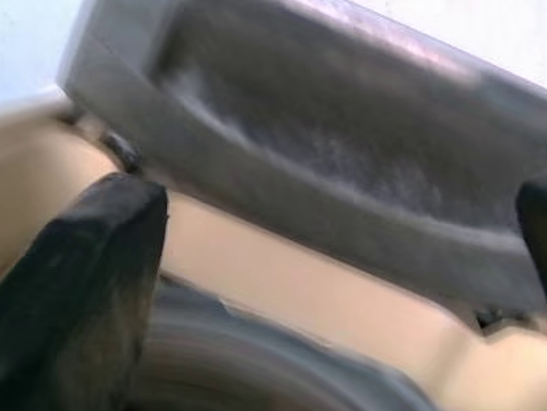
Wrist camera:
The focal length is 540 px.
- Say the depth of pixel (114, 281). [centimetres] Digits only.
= 7.3
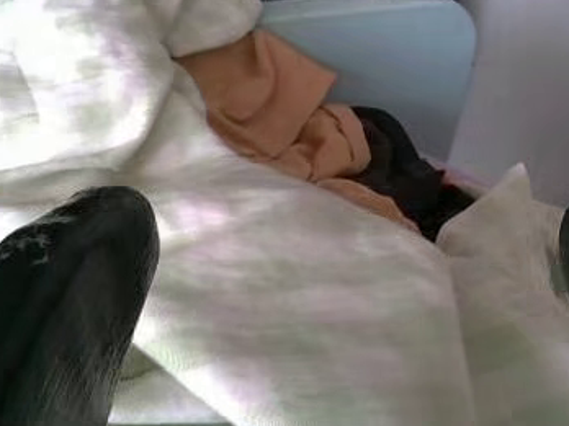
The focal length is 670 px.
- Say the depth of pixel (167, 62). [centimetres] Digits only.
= 27.5
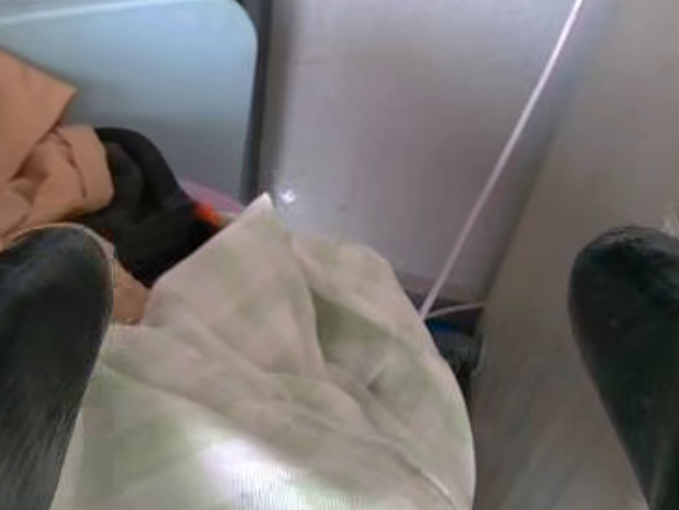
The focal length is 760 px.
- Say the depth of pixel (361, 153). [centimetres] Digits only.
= 88.1
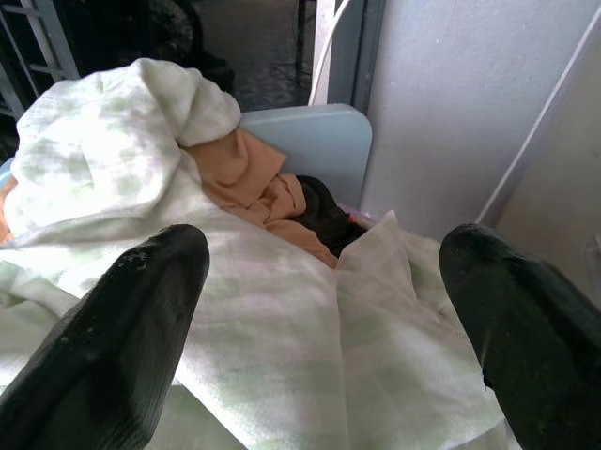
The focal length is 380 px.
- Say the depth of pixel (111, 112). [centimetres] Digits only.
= 24.8
